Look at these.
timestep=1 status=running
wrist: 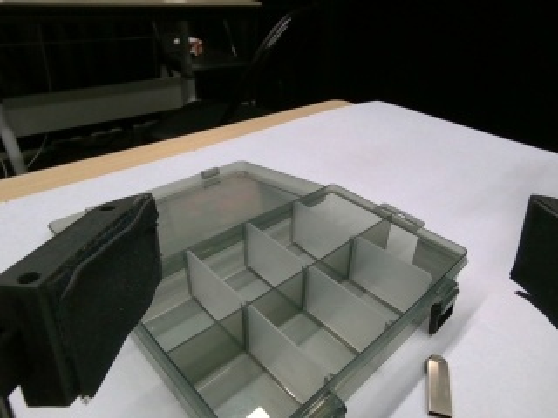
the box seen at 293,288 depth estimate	24 cm
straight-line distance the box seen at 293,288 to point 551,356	17 cm
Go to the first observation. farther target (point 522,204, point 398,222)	point 522,204
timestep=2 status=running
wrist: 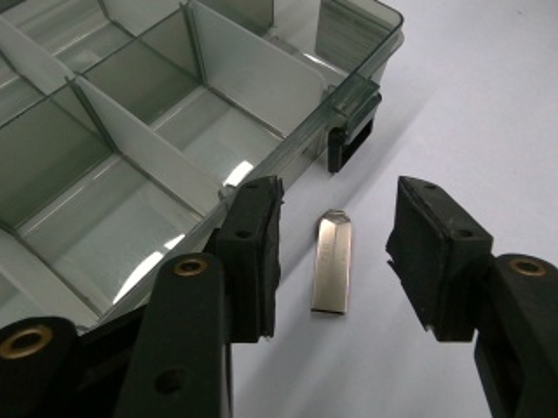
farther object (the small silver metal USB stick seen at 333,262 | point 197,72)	point 197,72
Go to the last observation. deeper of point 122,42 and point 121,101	point 122,42
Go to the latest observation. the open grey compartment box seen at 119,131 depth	13 cm
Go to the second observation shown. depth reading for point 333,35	17 cm
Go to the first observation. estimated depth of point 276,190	38 cm
